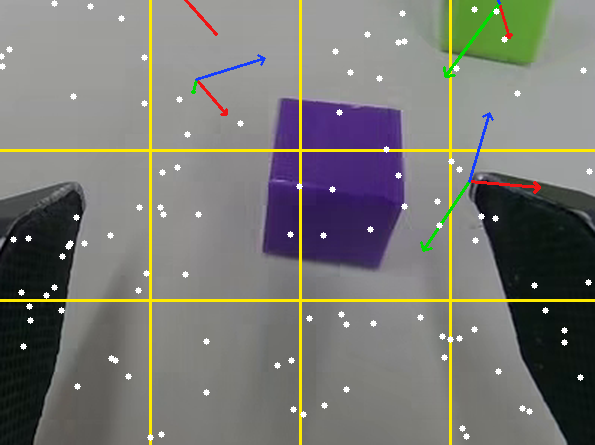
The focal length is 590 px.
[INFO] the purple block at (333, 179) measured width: 2.7 centimetres.
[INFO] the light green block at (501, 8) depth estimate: 17.6 centimetres.
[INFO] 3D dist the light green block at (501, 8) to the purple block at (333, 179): 10.1 centimetres.
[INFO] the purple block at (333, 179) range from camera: 11.5 centimetres.
